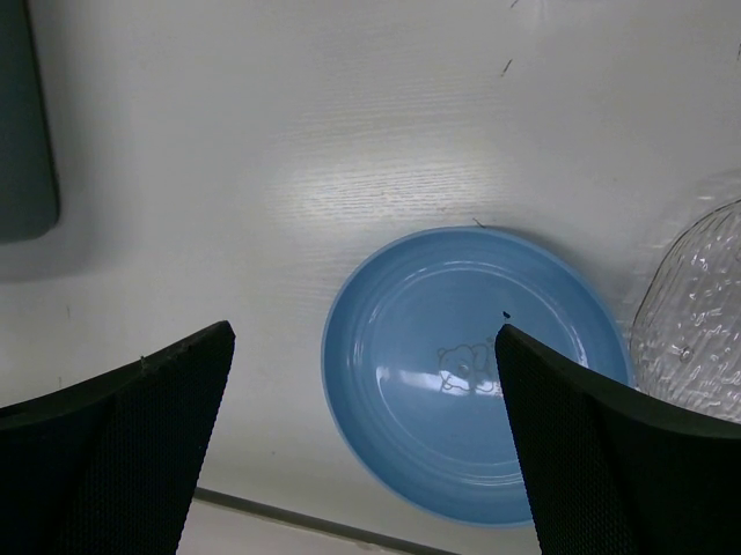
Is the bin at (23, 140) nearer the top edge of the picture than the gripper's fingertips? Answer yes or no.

yes

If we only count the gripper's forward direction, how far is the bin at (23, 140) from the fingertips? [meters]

about 0.271 m

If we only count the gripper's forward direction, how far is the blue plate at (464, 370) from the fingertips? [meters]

about 0.068 m

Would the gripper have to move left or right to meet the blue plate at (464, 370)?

right

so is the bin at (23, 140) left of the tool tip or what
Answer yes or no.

yes

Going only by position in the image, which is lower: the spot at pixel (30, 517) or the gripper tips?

the spot at pixel (30, 517)

